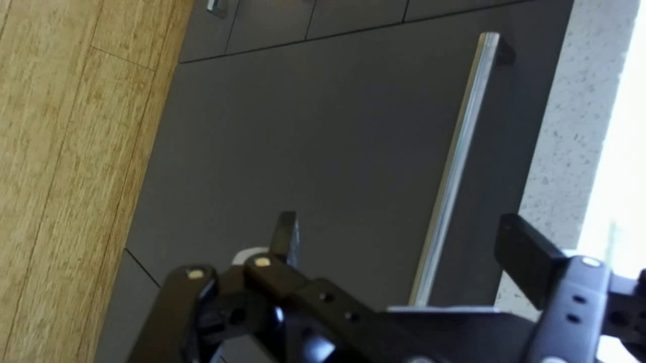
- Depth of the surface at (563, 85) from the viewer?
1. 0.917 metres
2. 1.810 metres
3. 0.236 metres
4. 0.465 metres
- 3.
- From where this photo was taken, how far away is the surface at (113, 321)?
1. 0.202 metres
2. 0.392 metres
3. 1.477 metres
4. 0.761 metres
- 4.
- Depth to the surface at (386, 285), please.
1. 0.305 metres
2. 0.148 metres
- 1.
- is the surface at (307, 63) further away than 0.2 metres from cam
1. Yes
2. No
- 1.
